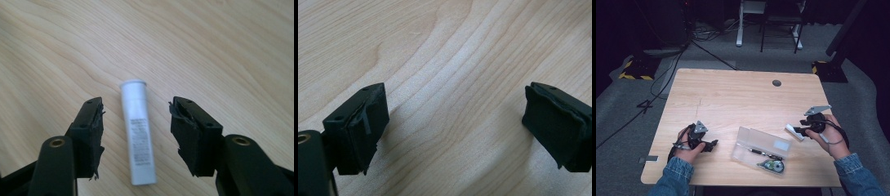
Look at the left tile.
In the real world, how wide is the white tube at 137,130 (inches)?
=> Around 0.8 inches
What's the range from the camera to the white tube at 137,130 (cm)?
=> Around 15.0 centimeters
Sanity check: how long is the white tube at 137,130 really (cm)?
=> Around 8.6 centimeters
